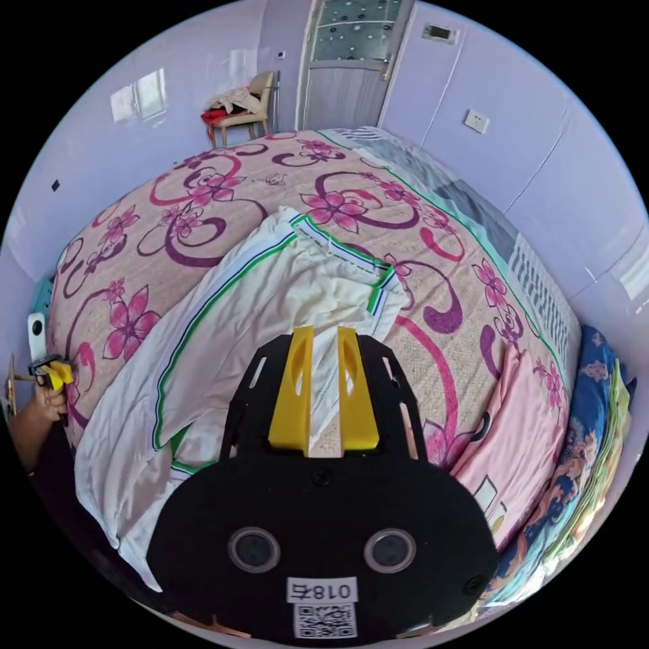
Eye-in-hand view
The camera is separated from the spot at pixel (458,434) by 21 centimetres.
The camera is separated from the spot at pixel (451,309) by 27 centimetres.
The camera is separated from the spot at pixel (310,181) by 35 centimetres.
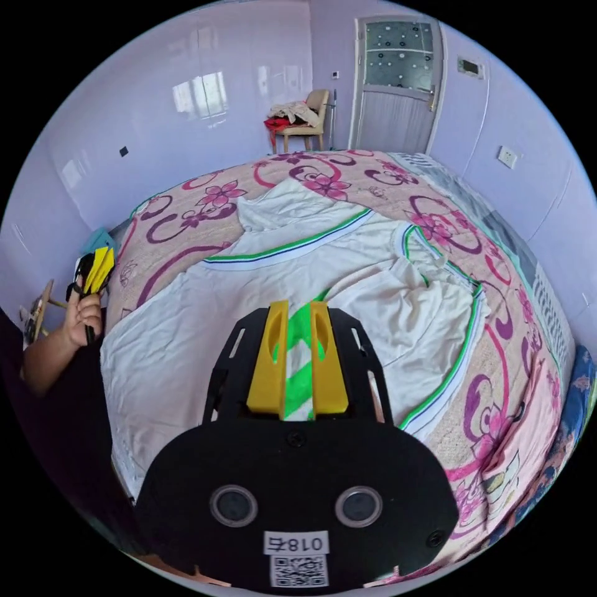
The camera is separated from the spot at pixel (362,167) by 47 centimetres.
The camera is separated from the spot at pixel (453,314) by 21 centimetres.
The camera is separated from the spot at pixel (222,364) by 7 centimetres.
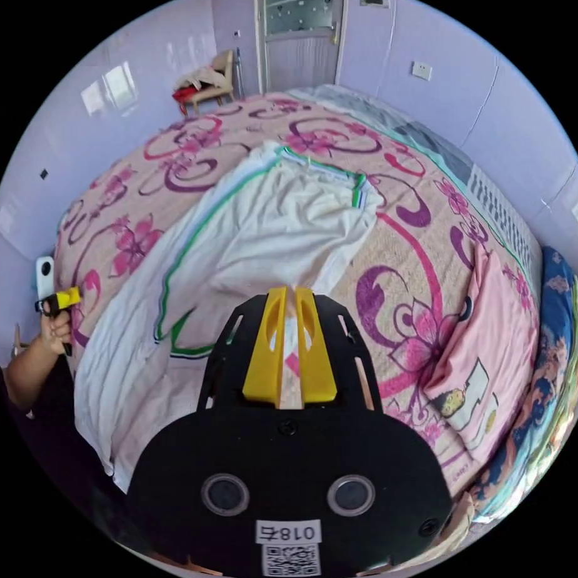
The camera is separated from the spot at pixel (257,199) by 24 centimetres.
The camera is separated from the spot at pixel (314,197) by 24 centimetres.
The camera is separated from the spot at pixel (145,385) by 16 centimetres.
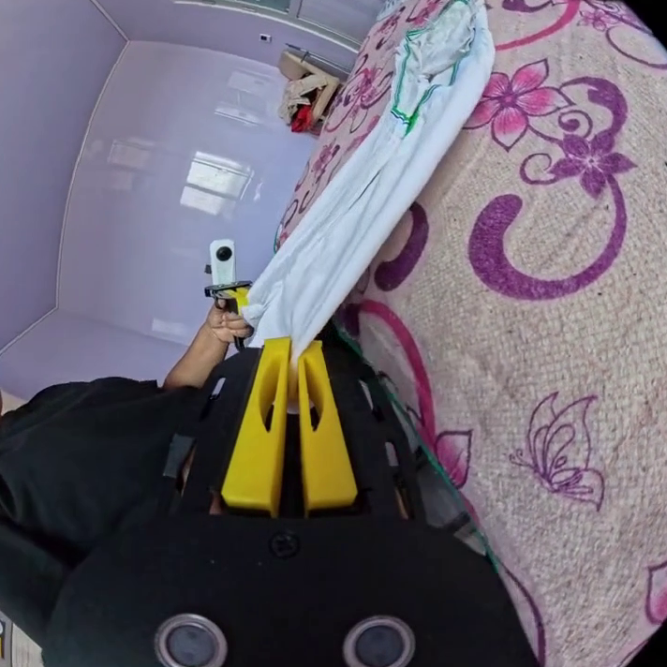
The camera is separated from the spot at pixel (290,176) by 220 centimetres.
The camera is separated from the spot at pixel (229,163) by 204 centimetres.
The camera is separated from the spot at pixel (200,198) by 209 centimetres.
